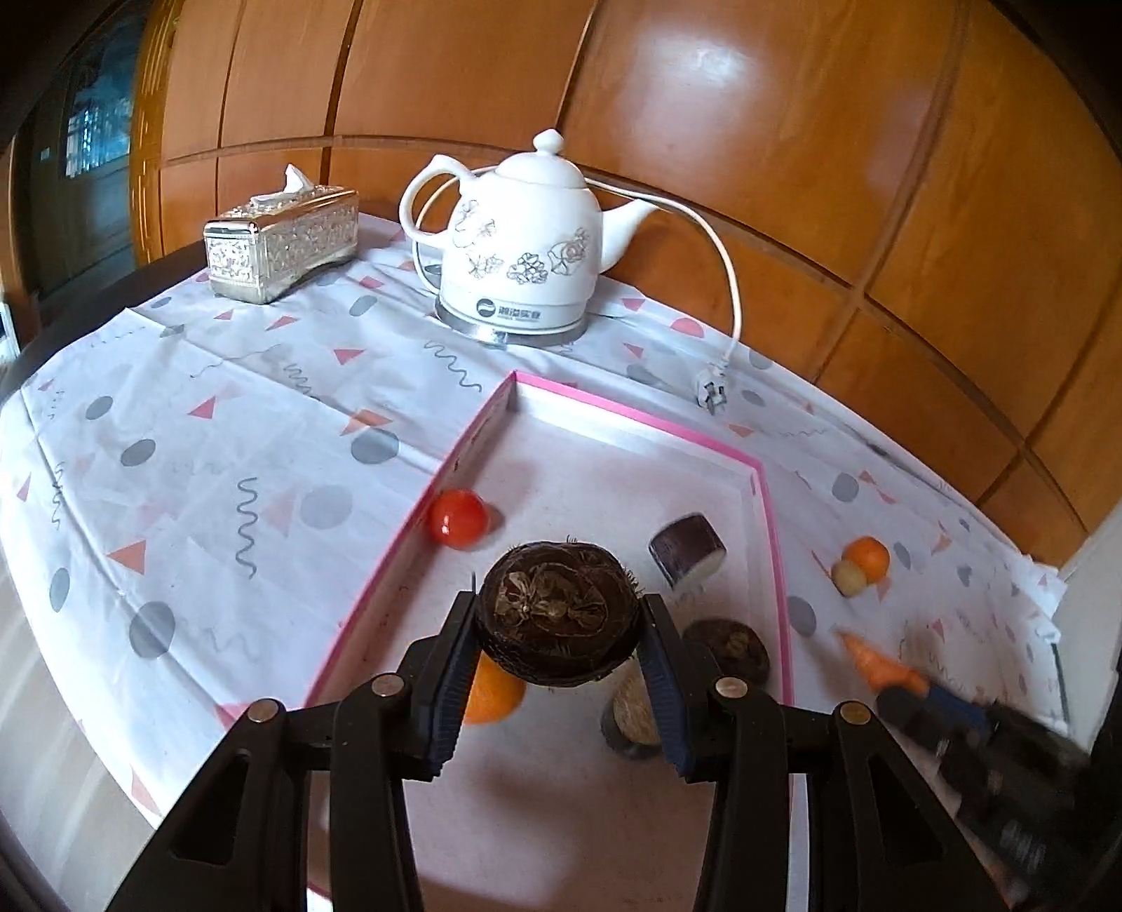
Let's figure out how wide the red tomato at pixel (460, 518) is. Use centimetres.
around 2.9 centimetres
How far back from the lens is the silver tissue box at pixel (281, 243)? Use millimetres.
around 323 millimetres
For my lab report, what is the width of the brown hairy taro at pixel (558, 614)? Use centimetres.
around 4.2 centimetres
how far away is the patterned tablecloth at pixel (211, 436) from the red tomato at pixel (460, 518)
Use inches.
around 7.7 inches
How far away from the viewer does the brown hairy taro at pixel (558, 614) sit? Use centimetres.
around 10.2 centimetres
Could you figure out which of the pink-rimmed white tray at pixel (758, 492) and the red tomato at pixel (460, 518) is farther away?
the pink-rimmed white tray
